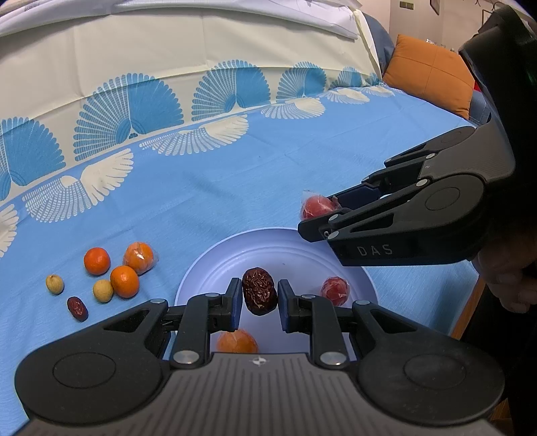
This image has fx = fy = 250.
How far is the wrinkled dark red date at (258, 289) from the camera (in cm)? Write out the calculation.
True size ≈ 3.1 cm
Edges: (252, 268), (265, 314)
Apparent size = √((265 − 252)² + (314 − 268)²) = 48 px
Depth = focal length × true size ÷ apparent size = 250 × 3.1 ÷ 48 = 16.1 cm
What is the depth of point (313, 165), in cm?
45.2
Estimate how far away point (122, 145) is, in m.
0.48
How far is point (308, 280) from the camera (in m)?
0.27
